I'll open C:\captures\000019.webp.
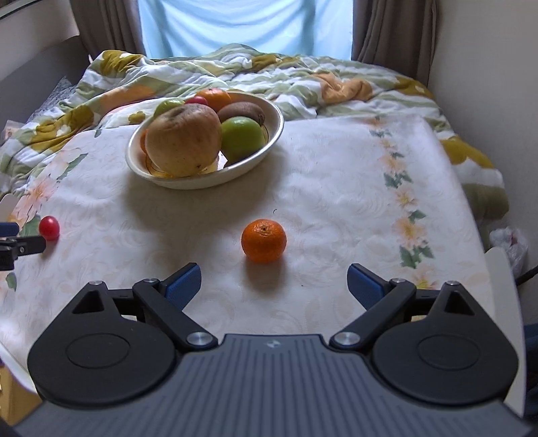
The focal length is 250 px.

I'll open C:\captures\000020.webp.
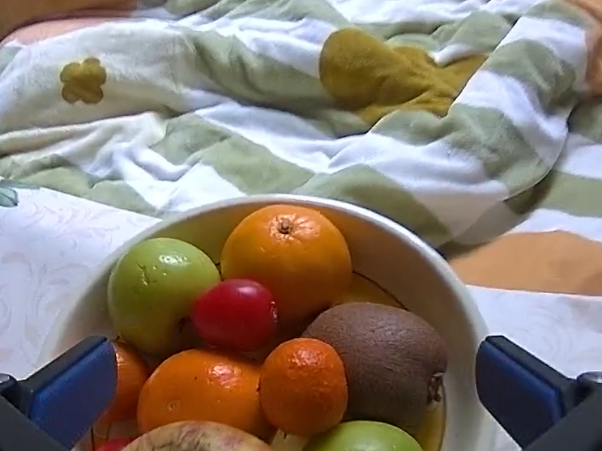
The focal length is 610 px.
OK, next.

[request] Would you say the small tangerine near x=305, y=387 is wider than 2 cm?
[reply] Yes
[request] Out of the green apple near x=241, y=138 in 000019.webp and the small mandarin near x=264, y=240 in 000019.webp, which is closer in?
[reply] The small mandarin
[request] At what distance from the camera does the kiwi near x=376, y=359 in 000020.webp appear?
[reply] 22.3 cm
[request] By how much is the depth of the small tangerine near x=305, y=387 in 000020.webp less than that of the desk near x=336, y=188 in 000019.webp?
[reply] 5.0 cm
